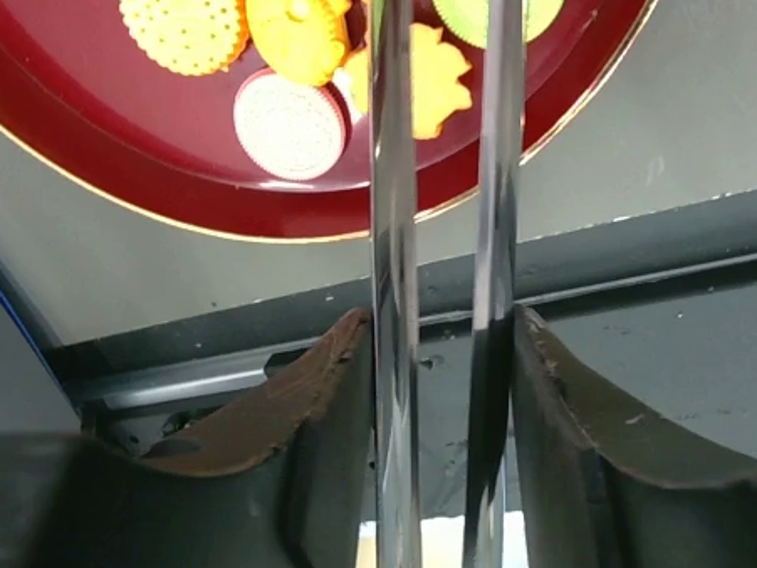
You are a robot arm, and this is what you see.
> After a vertical cut through the gripper's center, which piece, left or right, should I keep to get rid of the orange flower cookie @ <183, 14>?
right
> A puck slides from the red plate @ <12, 14> horizontally toward the left border of the image. Will it go over the image's central vertical line?
no
